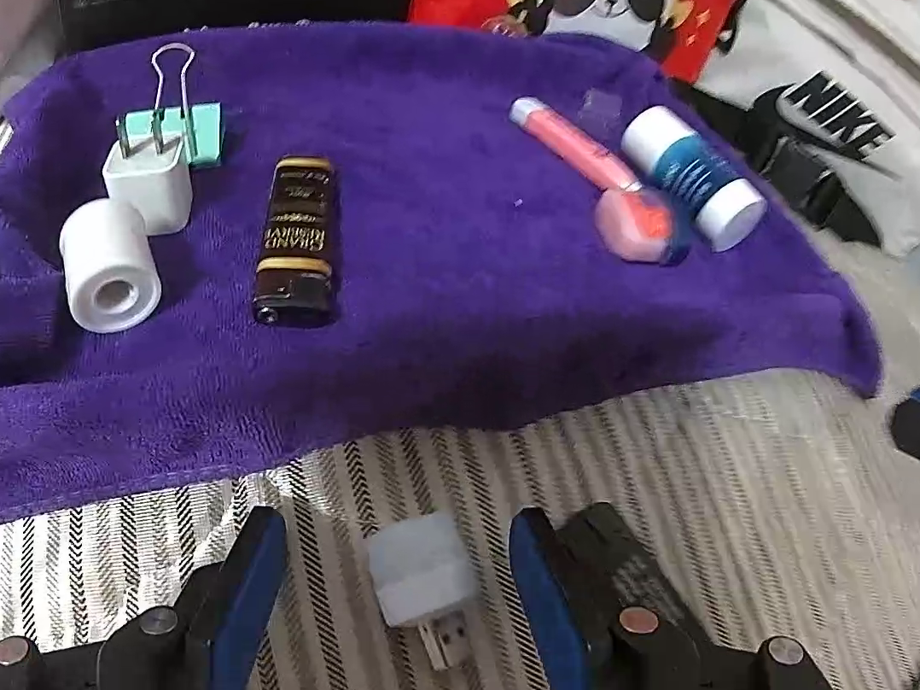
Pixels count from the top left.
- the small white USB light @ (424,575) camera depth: 4.3 inches
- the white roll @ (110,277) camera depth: 5.0 inches
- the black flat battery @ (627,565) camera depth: 4.7 inches
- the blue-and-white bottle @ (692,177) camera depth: 7.9 inches
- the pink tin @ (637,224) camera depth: 7.2 inches
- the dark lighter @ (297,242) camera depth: 6.2 inches
